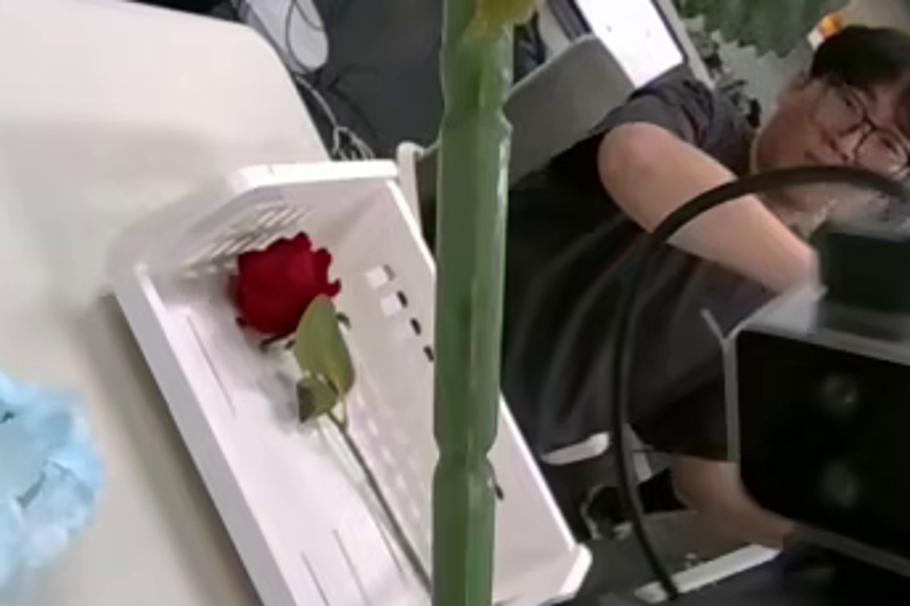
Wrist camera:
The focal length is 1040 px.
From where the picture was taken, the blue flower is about 39 centimetres away.
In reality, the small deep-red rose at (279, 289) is 7 centimetres wide.
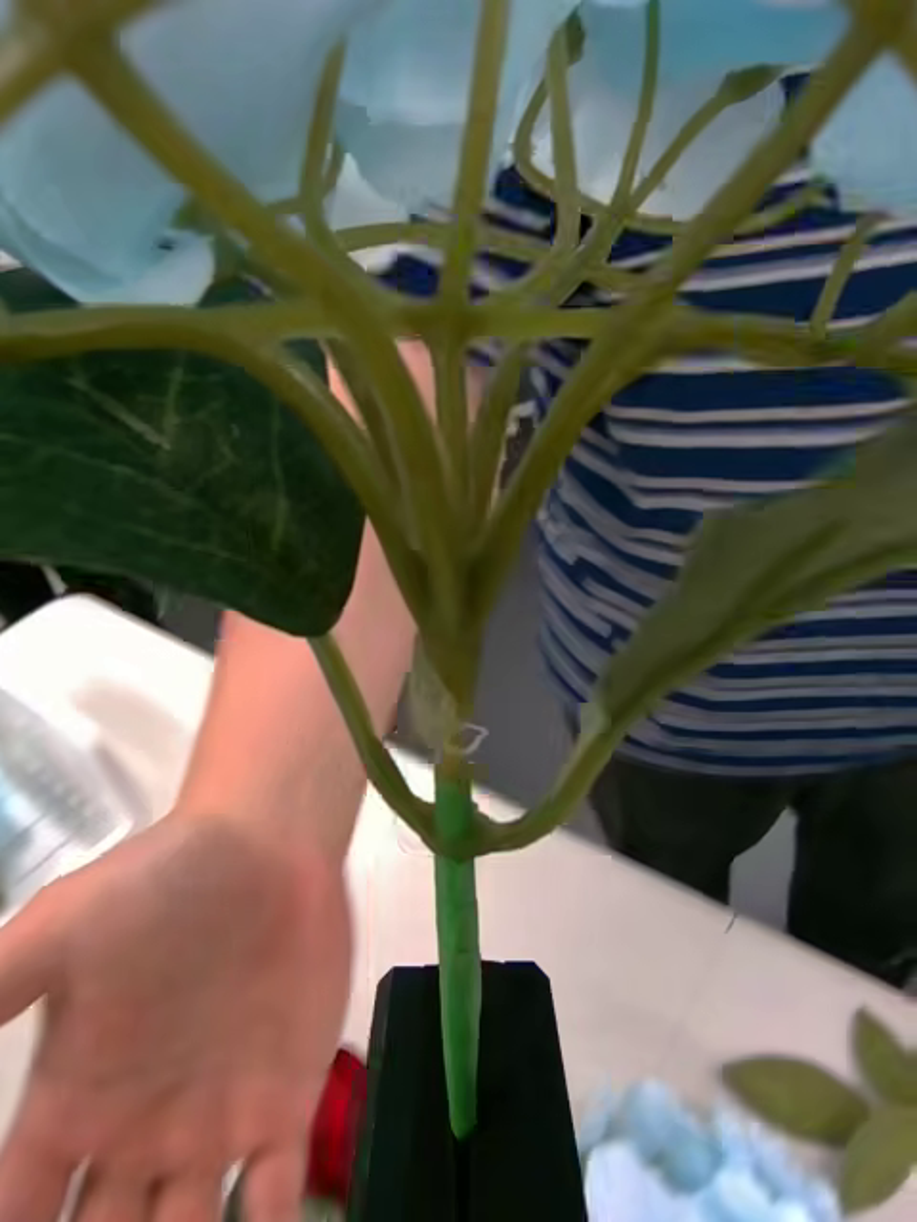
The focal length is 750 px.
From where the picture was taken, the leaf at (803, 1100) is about 42 centimetres away.
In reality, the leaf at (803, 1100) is 4 centimetres wide.
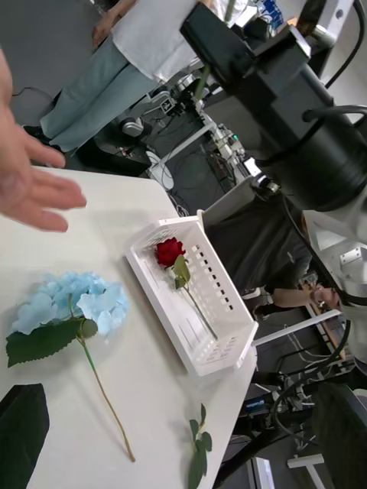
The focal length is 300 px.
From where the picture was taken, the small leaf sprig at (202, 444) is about 60 centimetres away.
